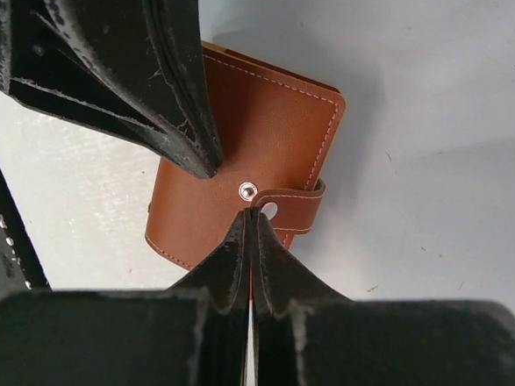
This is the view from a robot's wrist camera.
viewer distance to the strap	15 cm
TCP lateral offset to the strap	right by 2 cm
